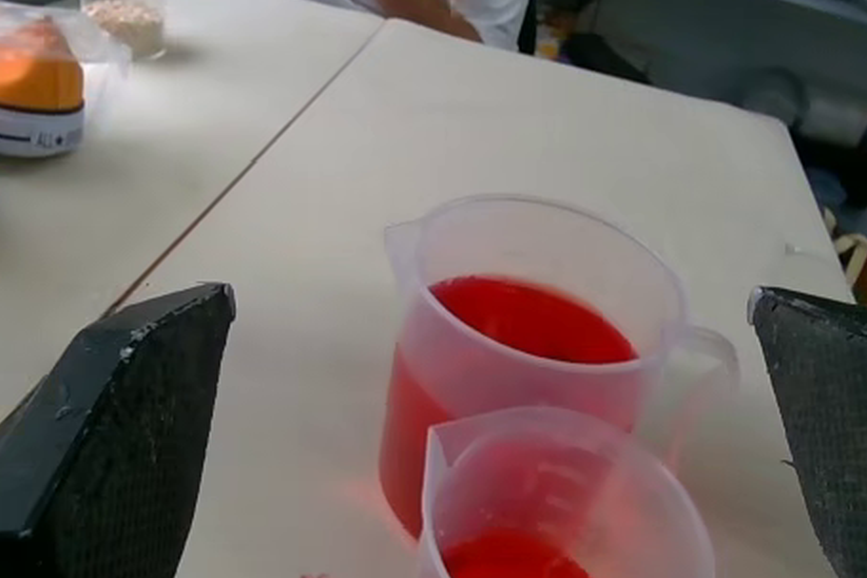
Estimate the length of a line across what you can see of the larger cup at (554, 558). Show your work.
Actual size ≈ 7.3 cm
Edges: (419, 558), (713, 558)
Size in the image = 713 − 419 = 294 px
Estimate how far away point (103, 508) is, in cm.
6.3
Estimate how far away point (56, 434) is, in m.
0.062
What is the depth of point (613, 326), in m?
0.270
